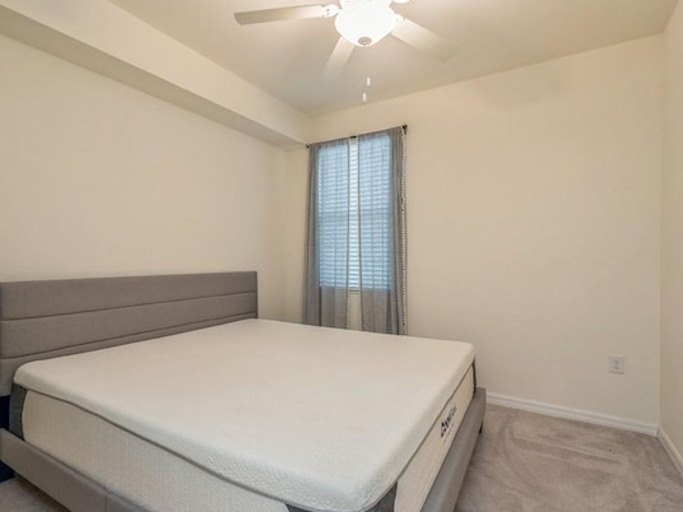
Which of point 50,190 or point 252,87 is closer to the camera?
point 50,190

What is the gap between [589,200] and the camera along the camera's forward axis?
2.63m

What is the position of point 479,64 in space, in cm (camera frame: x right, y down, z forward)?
(104, -146, 279)

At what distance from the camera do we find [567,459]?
6.85ft

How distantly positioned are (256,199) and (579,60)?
2.82 metres

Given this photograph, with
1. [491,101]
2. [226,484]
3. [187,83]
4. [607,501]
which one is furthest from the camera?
[491,101]

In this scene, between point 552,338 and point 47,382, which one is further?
point 552,338

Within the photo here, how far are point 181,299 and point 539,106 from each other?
3.08m

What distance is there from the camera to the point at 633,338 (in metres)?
2.52

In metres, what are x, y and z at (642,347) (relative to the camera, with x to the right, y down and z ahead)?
(1.99, 0.61, 2.50)

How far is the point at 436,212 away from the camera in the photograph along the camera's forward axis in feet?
10.3

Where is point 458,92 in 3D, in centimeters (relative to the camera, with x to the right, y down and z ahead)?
(97, -138, 307)

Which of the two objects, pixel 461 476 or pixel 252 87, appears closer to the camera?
pixel 461 476

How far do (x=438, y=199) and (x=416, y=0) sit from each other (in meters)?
1.50

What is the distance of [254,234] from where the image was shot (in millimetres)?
3491

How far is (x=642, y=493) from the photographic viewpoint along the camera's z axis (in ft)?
5.92

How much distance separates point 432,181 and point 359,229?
77 cm

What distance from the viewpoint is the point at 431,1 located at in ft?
6.83

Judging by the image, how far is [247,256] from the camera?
3402 millimetres

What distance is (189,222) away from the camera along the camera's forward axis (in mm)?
2801

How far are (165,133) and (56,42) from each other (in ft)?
2.72

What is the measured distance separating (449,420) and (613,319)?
1699 mm

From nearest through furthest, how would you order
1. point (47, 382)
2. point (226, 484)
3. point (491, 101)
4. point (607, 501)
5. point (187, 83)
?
point (226, 484)
point (47, 382)
point (607, 501)
point (187, 83)
point (491, 101)
